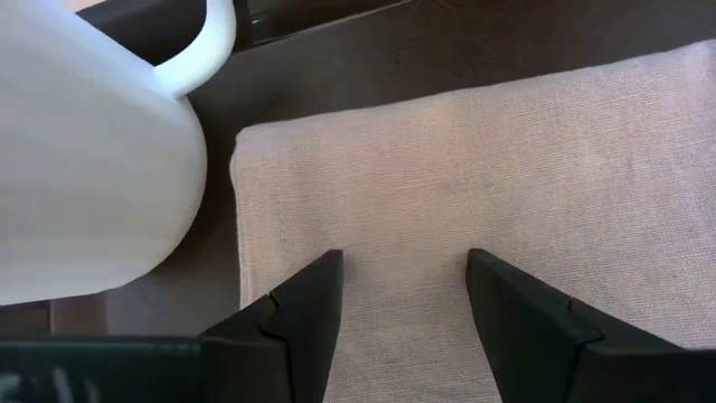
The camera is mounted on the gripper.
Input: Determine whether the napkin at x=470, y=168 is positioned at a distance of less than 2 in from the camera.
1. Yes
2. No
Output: 2.
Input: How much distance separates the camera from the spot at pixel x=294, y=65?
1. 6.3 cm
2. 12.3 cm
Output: 2.
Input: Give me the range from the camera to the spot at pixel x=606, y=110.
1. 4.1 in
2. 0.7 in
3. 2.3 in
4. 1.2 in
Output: 1.
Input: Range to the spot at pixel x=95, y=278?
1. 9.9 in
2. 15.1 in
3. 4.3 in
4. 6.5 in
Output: 3.
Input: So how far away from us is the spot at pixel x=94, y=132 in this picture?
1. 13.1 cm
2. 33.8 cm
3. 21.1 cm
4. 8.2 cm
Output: 4.
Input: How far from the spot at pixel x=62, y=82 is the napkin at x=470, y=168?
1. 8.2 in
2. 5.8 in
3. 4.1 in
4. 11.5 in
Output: 3.
